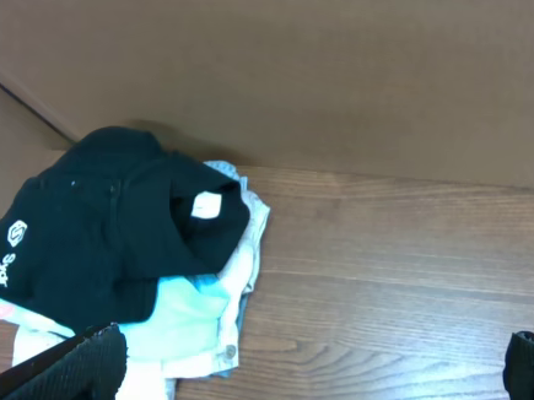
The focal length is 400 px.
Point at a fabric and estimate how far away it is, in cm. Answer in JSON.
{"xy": [113, 222], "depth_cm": 37.5}
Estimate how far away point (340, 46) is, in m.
0.373
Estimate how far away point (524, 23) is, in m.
0.325
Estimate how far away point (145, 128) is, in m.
0.557
